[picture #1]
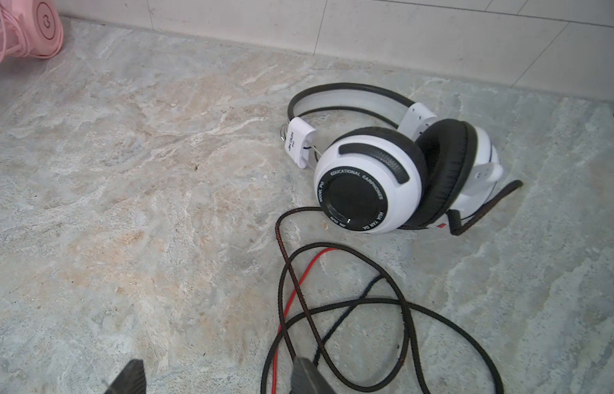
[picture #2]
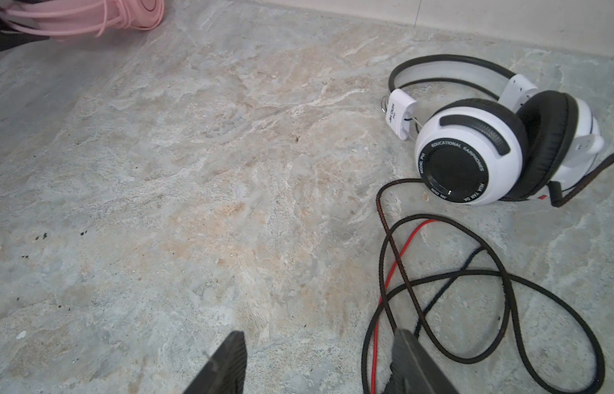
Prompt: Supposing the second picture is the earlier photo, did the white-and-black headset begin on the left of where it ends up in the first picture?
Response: No.

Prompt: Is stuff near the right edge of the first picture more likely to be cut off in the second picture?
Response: Yes.

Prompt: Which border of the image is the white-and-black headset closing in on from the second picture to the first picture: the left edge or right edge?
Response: Left edge.

